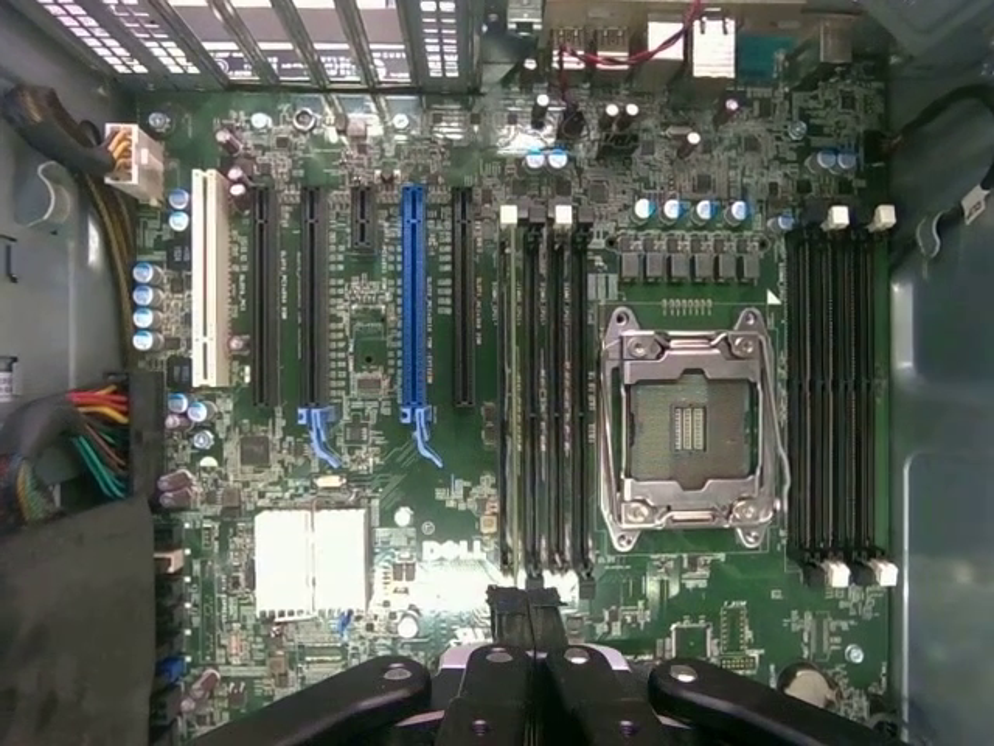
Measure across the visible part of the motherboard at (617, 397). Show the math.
True size: about 30.7 cm
Edge pixels: (168, 409), (885, 391)
Apparent size = sqrt((885 - 168)^2 + (409 - 391)^2) = 717 px
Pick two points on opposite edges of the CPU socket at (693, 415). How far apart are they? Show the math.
True size: about 8.4 cm
Edge pixels: (693, 331), (693, 527)
Apparent size = 527 - 331 = 196 px
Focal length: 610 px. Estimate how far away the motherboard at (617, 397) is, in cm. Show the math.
Distance = focal length * true size / apparent size = 610 * 30.7 / 717 = 26.1 cm
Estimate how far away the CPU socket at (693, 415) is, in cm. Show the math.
Distance = focal length * true size / apparent size = 610 * 8.4 / 196 = 26.1 cm
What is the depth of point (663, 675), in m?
0.094
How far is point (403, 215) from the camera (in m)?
0.251
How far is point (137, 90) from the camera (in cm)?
25.5
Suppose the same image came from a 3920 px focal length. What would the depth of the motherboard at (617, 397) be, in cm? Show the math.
Distance = focal length * true size / apparent size = 3920 * 30.7 / 717 = 167.8 cm
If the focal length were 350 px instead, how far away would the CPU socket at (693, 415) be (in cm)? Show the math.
Distance = focal length * true size / apparent size = 350 * 8.4 / 196 = 15.0 cm
